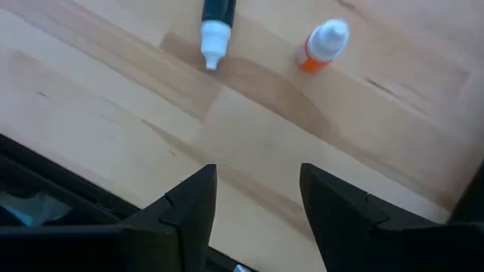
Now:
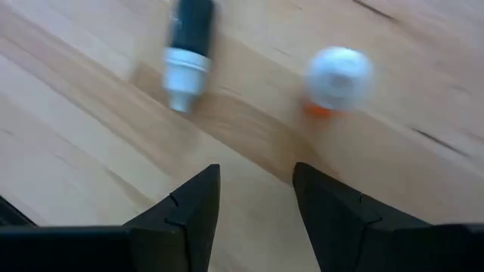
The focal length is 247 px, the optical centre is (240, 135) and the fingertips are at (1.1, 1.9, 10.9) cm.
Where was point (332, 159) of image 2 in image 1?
[320, 104]
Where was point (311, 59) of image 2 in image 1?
[301, 33]
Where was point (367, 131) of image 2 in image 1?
[341, 82]
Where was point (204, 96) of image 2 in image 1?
[225, 58]
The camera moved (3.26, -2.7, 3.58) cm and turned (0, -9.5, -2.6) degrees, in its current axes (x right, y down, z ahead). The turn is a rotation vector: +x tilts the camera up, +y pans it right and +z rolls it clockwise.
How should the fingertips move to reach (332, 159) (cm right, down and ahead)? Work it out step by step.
Same point in image 1: (320, 104)
Lens distortion: small
Corrected for the turn = (320, 104) rotated by (0, 9.5, 2.6) degrees = (370, 107)
Shift in y = 107 - 159 = -52 px
Pixels from centre = 107 - 135 = -28 px
Depth = (focal length × move down - pixels from centre × move ahead) / shift = (247 × (-2.7) - (-28) × 3.58) / (-52) = (-666.9 - (-100.24)) / (-52) = -566.66 / (-52) = 10.9 cm
Right of the camera = (x - centre x) × depth / focal length = (332 - 240) × 10.9 / 247 = 4.1 cm
Down from the camera = (y - centre y) × depth / focal length = (159 - 135) × 10.9 / 247 = 1.1 cm
From the fingertips = (right, down, depth) - fingertips = (4.1, 1.1, 10.9) - (1.1, 1.9, 10.9) = (3.0, -0.8, 0.0) cm
Would the fingertips close on that exact spot? maybe
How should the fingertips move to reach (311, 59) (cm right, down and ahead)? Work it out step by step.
Same point in image 1: (301, 33)
Lens distortion: small
Corrected for the turn = (301, 33) rotated by (0, 9.5, 2.6) degrees = (352, 31)
Shift in x = 352 - 311 = 41 px
Pixels from centre = 352 - 240 = 112 px
Depth = (focal length × move right - pixels from centre × move ahead) / shift = (247 × 3.26 - 112 × 3.58) / 41 = (805.22 - 400.96) / 41 = 404.26 / 41 = 9.9 cm
Right of the camera = (x - centre x) × depth / focal length = (311 - 240) × 9.9 / 247 = 2.8 cm
Down from the camera = (y - centre y) × depth / focal length = (59 - 135) × 9.9 / 247 = -3.0 cm
From the fingertips = (right, down, depth) - fingertips = (2.8, -3.0, 9.9) - (1.1, 1.9, 10.9) = (1.7, -4.9, -1.0) cm
Would the fingertips close on that exact spot? no
